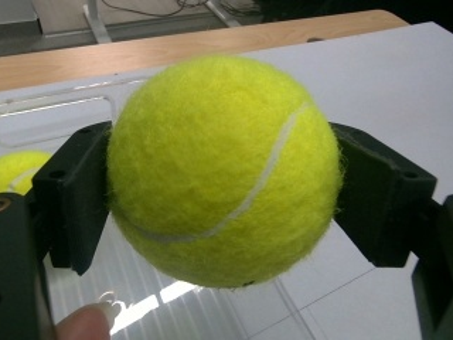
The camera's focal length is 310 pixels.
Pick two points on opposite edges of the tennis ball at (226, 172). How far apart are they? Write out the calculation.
Real size ≈ 6.9 cm
Edge pixels: (108, 172), (340, 172)
Apparent size = 340 − 108 = 232 px
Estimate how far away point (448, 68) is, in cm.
46.9
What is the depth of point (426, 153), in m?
0.337
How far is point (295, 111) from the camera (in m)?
0.082
